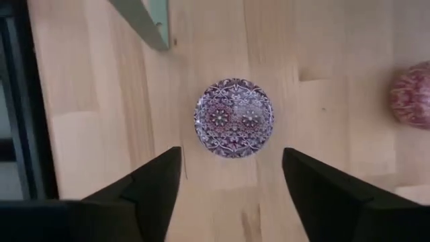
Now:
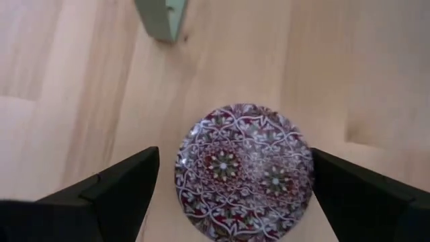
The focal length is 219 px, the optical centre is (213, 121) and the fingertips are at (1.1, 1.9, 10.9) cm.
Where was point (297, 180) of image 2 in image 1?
[262, 115]
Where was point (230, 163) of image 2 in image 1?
[223, 115]
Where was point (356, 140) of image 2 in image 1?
[307, 78]
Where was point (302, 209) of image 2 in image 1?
[269, 130]
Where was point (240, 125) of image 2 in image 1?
[223, 93]
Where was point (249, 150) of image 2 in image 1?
[232, 106]
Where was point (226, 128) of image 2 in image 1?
[216, 96]
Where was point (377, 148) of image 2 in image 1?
[323, 80]
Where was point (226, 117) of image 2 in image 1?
[214, 91]
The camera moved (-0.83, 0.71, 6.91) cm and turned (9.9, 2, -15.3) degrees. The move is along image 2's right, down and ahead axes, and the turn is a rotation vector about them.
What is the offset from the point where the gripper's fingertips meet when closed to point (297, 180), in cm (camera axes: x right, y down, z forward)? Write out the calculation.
In image 1: (262, 115)
Lens distortion: small
Corrected for the turn = (262, 115) rotated by (-9.9, -2, 15.3) degrees = (250, 165)
Parallax in x = 250 - 297 = -47 px
Pixels from centre = 250 - 213 = 37 px
Depth = (focal length * move right - pixels from centre * move ahead) / parallax = (219 * (-0.83) - 37 * 6.91) / (-47) = (-181.77 - 255.67) / (-47) = -437.44 / (-47) = 9.3 cm
Right of the camera = (x - centre x) * depth / focal length = (297 - 213) * 9.3 / 219 = 3.6 cm
Down from the camera = (y - centre y) * depth / focal length = (180 - 121) * 9.3 / 219 = 2.5 cm
From the fingertips = (right, down, depth) - fingertips = (3.6, 2.5, 9.3) - (1.1, 1.9, 10.9) = (2.5, 0.6, -1.6) cm
Between the fingers? maybe
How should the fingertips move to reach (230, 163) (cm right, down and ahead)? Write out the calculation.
In image 1: (223, 115)
Lens distortion: small, but there's too little parallax to triangulate reliably
Depth by eye ≈ 9.0 cm
Right of the camera = (x - centre x) * depth / focal length = (230 - 213) * 9.0 / 219 = 0.7 cm
Down from the camera = (y - centre y) * depth / focal length = (163 - 121) * 9.0 / 219 = 1.7 cm
From the fingertips = (right, down, depth) - fingertips = (0.7, 1.7, 9.0) - (1.1, 1.9, 10.9) = (-0.4, -0.2, -1.9) cm
Between the fingers? yes
